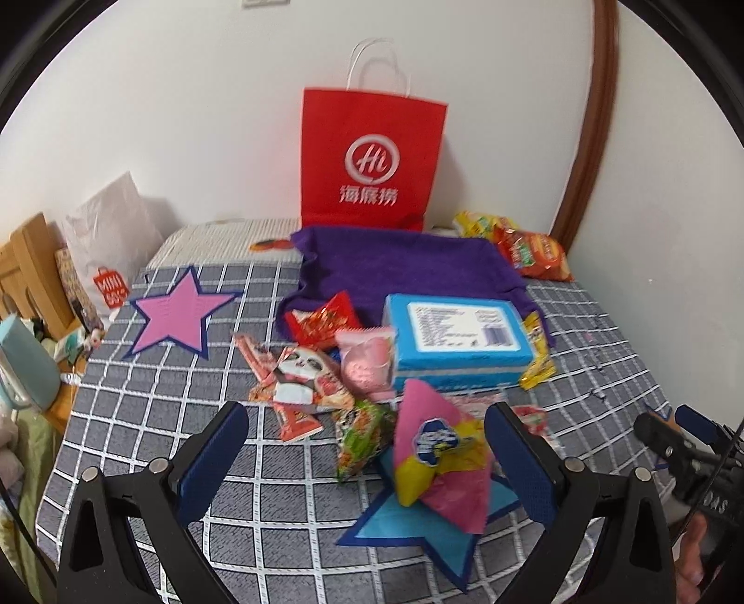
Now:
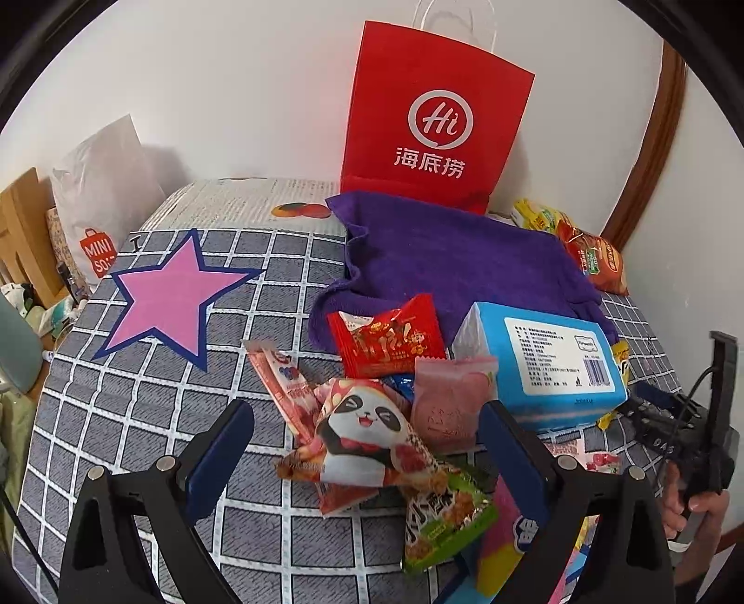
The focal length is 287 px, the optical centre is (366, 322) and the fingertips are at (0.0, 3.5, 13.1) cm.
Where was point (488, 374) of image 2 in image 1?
[387, 338]
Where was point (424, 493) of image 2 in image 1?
[343, 414]
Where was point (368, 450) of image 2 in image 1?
[301, 380]
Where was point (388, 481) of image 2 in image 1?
[316, 402]
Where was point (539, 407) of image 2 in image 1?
[434, 361]
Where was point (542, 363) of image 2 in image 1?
[438, 330]
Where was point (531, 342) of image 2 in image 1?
[431, 316]
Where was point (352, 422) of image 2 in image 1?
[292, 365]
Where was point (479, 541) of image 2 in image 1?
[391, 456]
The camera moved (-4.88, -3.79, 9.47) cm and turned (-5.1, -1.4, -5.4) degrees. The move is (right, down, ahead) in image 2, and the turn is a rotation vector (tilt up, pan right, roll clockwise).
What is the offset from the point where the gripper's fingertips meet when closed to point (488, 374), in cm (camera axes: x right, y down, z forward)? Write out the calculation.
Match in image 1: (387, 338)
Lens distortion: too large to triangulate
Estimated depth ≈ 16.1 cm
Right of the camera ≈ 7.4 cm
Down from the camera ≈ 3.1 cm
Offset = (right, down, depth) - fingertips = (7.4, 3.1, 16.1) - (0.0, 3.5, 13.1) = (7.4, -0.4, 3.0) cm
Between the fingers? no
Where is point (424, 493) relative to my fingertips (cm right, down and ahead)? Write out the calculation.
Match in image 1: (343, 414)
Lens distortion: too large to triangulate
Estimated depth ≈ 12.8 cm
Right of the camera ≈ 3.0 cm
Down from the camera ≈ 8.9 cm
Offset = (right, down, depth) - fingertips = (3.0, 8.9, 12.8) - (0.0, 3.5, 13.1) = (3.0, 5.4, -0.3) cm
Between the fingers? no
